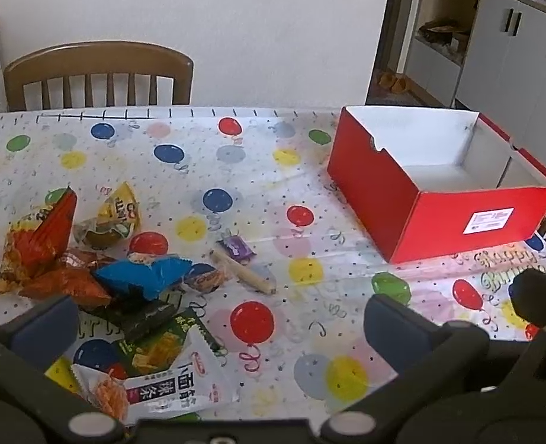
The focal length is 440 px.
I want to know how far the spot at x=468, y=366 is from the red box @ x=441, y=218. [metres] 0.432
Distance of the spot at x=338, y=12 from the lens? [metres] 1.354
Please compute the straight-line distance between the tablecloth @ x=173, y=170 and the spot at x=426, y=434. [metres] 0.574
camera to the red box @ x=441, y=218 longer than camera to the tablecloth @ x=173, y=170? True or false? False
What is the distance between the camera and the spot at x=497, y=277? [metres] 0.521
